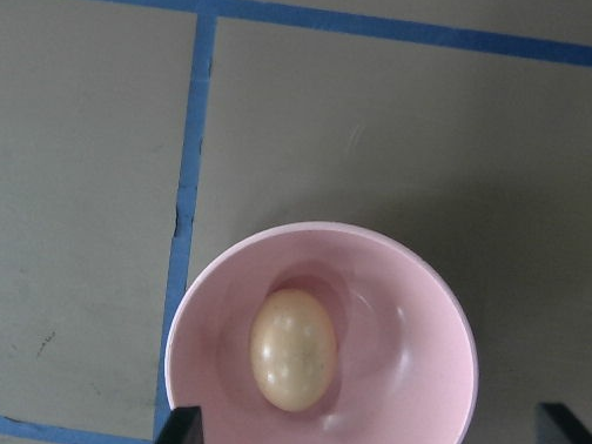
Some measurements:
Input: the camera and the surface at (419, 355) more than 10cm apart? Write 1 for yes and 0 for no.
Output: 1
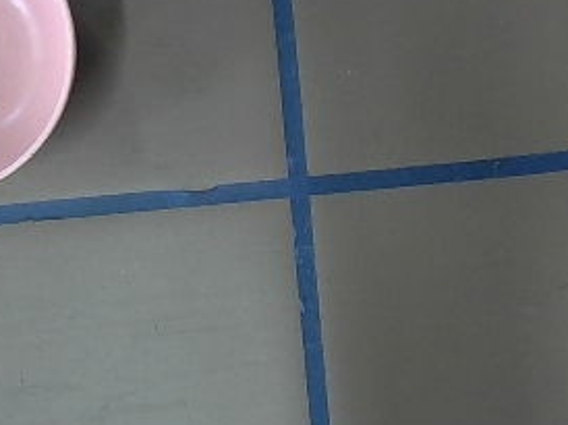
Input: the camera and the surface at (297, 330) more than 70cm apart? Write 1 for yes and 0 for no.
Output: 0
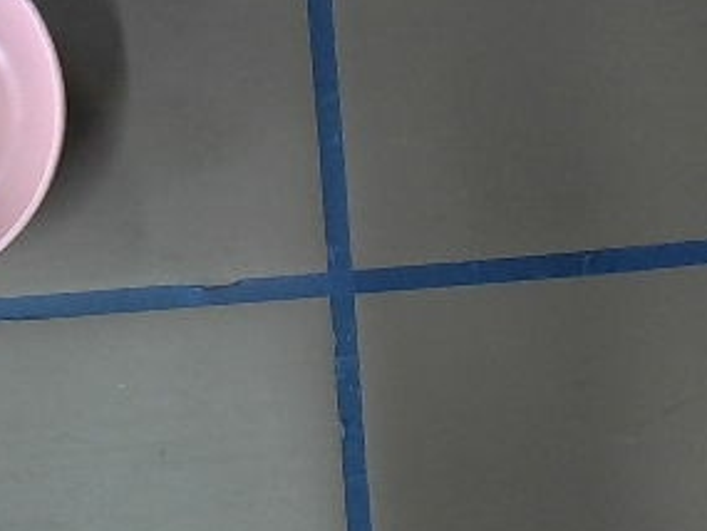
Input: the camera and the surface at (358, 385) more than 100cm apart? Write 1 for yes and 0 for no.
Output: 0
